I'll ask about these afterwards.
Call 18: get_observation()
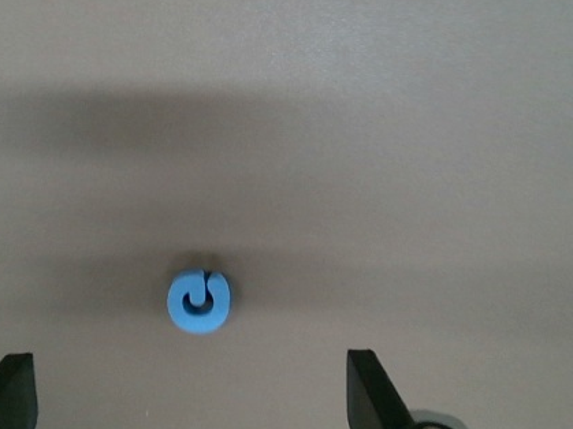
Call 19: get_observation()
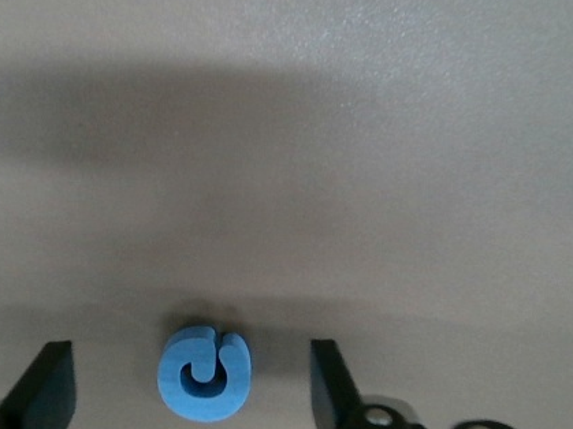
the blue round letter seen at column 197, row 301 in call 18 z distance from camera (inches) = 10
